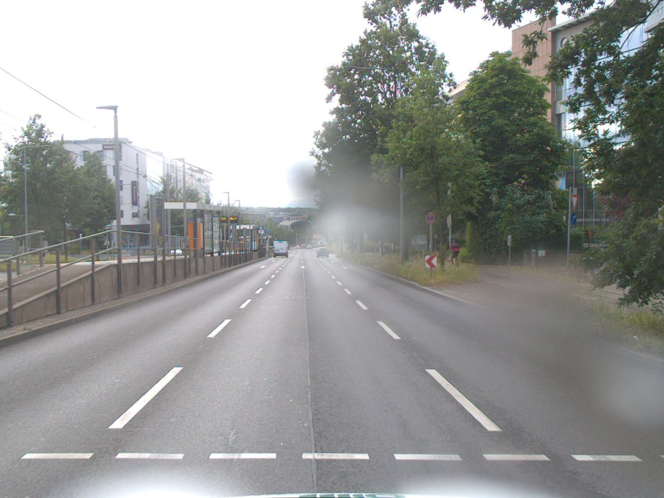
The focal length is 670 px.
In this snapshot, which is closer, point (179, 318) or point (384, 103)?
point (179, 318)

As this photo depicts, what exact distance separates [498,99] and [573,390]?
125 ft

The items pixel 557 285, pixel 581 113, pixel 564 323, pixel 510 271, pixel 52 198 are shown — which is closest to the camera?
pixel 581 113

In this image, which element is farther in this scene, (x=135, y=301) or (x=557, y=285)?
(x=557, y=285)

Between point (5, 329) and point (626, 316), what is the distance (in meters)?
10.9

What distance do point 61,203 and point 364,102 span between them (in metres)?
40.0

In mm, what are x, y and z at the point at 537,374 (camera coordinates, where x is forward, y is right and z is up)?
(8481, 2577, -1506)

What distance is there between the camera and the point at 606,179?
1113cm

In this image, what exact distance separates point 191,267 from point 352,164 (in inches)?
662

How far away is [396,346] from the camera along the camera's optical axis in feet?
35.5

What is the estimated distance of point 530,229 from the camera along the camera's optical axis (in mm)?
42252

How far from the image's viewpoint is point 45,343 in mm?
10846

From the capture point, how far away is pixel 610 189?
1121 centimetres

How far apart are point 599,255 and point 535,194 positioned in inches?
1244

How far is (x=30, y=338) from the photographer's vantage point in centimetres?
1122

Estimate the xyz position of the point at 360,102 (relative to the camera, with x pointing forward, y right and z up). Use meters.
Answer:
(40.28, 1.70, 8.39)

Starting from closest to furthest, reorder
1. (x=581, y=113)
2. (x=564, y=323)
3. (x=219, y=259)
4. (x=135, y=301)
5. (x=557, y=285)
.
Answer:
1. (x=581, y=113)
2. (x=564, y=323)
3. (x=135, y=301)
4. (x=557, y=285)
5. (x=219, y=259)

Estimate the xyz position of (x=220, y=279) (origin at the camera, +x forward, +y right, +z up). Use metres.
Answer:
(32.42, -5.41, -1.39)

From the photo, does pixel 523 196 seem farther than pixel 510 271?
Yes

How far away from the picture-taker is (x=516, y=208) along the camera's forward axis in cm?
4260

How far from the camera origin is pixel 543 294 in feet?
77.5

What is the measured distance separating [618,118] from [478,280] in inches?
723

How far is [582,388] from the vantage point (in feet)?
25.2
